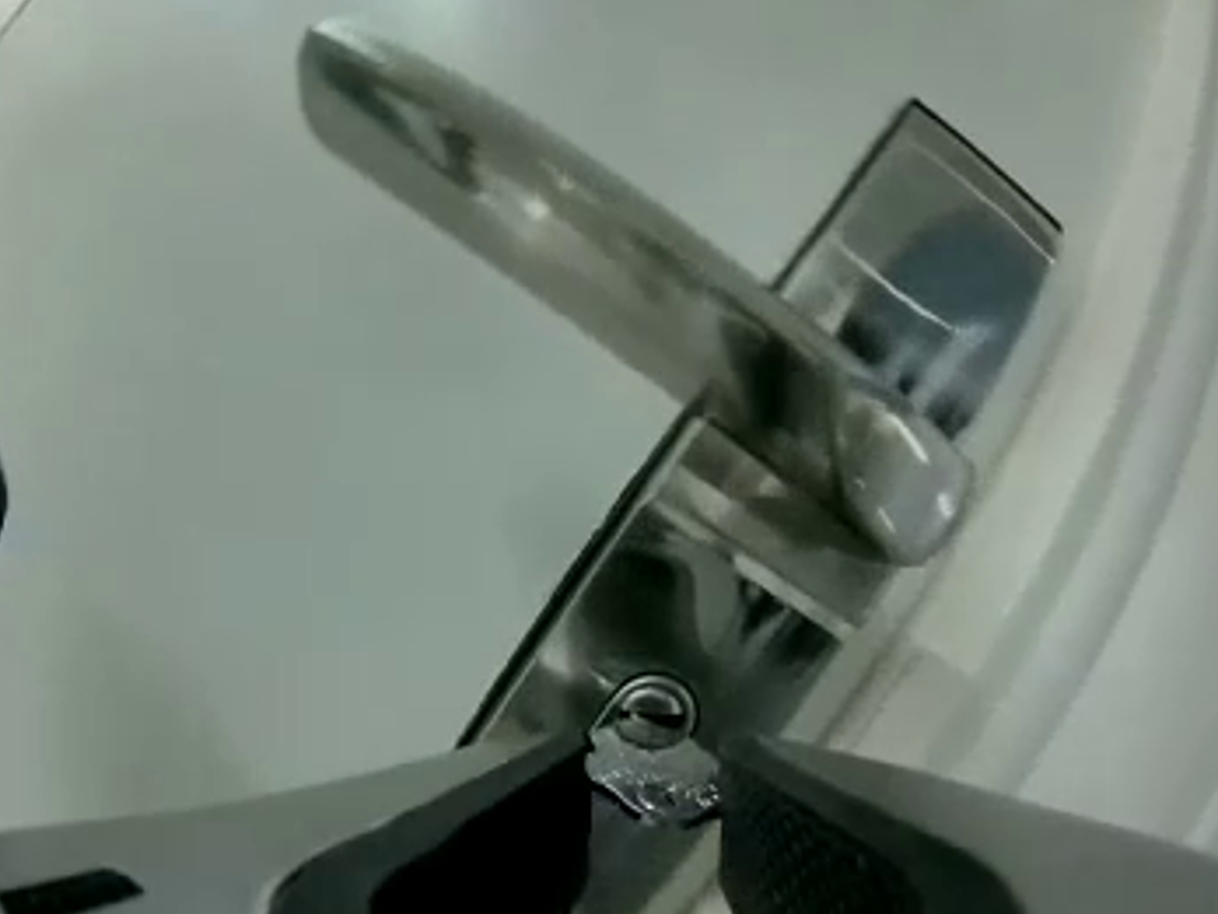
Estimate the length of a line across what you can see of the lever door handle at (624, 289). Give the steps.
Physical span ≈ 2.1 cm
Endpoints: (591, 335), (677, 220)
Span in pixels = sqrt((677 - 591)^2 + (335 - 220)^2) = 144 px
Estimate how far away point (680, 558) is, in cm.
12.5
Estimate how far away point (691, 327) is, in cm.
7.0
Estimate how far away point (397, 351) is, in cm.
13.4
